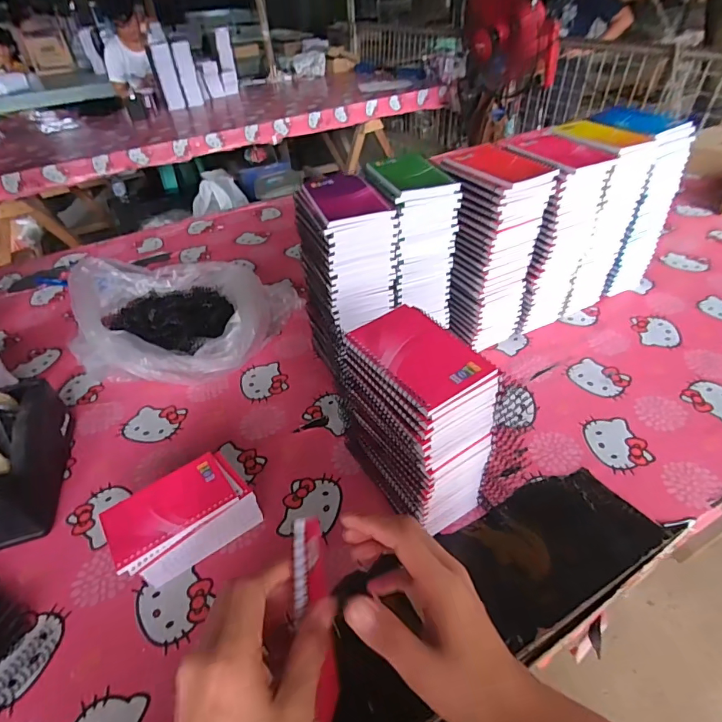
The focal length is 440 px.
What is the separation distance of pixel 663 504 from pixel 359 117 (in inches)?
94.36

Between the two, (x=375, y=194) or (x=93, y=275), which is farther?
(x=93, y=275)

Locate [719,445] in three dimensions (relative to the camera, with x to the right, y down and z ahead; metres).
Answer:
(0.474, 0.112, 0.580)

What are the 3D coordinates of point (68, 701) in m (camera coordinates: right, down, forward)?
(-0.273, 0.318, 0.410)

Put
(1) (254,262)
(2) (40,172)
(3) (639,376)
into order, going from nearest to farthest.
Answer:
(3) (639,376)
(1) (254,262)
(2) (40,172)

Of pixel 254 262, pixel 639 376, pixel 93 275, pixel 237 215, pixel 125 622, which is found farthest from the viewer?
pixel 237 215

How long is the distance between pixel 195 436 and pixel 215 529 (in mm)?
162

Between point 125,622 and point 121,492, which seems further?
point 121,492

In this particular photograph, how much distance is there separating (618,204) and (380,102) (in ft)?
6.84

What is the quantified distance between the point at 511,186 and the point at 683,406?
40.4 cm

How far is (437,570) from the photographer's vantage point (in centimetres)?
27.8

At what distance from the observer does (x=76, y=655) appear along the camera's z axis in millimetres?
439

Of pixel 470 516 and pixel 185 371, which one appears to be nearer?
pixel 470 516

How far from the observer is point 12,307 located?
3.110 feet

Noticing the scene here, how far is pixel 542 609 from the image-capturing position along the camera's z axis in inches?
17.35

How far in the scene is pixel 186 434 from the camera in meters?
0.65

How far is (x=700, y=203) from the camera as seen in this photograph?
1068mm

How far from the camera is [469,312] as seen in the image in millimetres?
682

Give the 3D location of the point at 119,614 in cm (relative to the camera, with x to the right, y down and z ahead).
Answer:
(-25.5, 26.8, 46.4)

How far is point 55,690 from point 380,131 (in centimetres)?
269.9

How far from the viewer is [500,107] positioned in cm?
218.5

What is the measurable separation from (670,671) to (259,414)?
1301 millimetres

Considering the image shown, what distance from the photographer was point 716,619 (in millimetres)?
1224
